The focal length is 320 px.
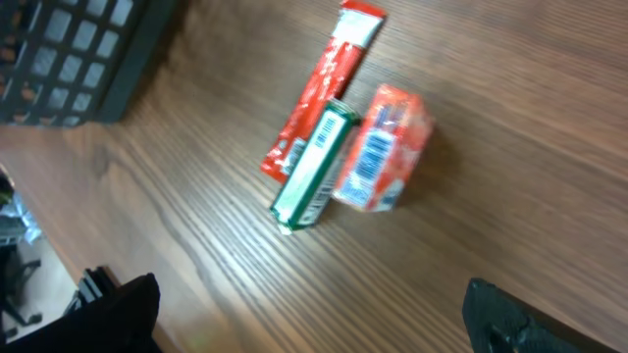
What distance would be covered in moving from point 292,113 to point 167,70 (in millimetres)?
186

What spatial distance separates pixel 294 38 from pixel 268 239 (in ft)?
0.583

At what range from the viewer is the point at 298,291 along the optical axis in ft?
0.861

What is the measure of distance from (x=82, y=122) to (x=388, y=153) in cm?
35.5

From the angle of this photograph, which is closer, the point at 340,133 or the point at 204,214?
the point at 340,133

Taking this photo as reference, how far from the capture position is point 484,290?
8.4cm

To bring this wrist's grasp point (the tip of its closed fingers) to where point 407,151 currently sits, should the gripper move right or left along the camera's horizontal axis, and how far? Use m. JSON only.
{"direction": "right", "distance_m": 0.059}

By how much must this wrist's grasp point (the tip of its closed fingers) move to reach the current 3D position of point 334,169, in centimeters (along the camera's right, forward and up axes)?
(1.7, 13.3, 3.9)

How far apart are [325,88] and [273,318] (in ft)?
0.648

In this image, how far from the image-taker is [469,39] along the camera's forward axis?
21.3 cm

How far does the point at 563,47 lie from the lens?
0.619 feet

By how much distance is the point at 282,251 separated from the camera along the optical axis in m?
0.272

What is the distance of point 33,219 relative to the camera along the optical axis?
486 mm

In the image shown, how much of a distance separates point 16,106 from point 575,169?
0.457 metres

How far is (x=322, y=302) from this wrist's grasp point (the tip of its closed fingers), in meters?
0.171

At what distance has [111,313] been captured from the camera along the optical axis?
73mm

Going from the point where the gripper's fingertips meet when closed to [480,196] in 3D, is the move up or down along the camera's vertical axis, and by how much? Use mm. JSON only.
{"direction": "up", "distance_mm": 21}

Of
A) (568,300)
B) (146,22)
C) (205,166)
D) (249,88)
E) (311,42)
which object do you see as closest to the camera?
(568,300)

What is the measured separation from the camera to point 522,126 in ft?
0.642

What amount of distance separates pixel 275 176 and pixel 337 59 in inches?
4.20

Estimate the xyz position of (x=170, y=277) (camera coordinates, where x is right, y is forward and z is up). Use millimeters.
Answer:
(-149, 336, -108)

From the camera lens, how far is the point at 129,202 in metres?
0.376

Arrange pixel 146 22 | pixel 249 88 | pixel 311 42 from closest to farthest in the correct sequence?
pixel 311 42
pixel 249 88
pixel 146 22

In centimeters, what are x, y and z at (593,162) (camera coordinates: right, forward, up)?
(16.0, 17.9, 0.8)

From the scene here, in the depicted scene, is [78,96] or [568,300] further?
[78,96]

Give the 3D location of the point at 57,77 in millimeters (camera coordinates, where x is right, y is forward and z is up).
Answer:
(-252, 313, 97)
